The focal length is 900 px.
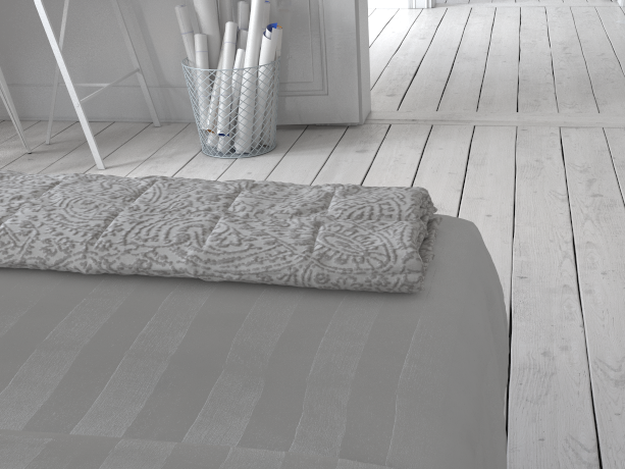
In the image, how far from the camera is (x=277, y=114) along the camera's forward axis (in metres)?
3.75

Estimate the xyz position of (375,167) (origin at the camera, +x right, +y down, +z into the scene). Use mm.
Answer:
(230, -243, 3276)

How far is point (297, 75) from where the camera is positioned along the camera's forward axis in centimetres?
368

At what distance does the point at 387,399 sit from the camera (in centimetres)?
94

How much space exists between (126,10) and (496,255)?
2.09 m

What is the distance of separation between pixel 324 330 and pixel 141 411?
0.24 meters

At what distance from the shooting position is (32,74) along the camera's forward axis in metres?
4.04

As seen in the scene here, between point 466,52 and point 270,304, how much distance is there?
4.18 meters

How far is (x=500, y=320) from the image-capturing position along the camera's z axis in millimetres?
1243

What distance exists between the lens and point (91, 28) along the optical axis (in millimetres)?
3893

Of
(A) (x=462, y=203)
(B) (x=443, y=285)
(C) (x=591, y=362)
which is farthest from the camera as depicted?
(A) (x=462, y=203)

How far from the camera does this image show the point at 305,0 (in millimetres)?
3559

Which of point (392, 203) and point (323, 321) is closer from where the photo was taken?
point (323, 321)

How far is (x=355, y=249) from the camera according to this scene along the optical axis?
1.15 meters

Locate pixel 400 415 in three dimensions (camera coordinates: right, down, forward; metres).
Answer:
(0.09, 0.18, 0.91)

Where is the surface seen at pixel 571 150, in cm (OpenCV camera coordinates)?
(98, -32, 335)

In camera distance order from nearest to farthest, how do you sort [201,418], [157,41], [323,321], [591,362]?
[201,418], [323,321], [591,362], [157,41]

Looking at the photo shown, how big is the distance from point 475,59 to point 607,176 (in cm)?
197

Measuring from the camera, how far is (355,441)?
2.86 ft

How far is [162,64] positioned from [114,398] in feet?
10.2

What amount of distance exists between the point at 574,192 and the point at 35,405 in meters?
2.32

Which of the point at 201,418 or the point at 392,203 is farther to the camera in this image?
the point at 392,203

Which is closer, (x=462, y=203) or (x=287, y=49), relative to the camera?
(x=462, y=203)
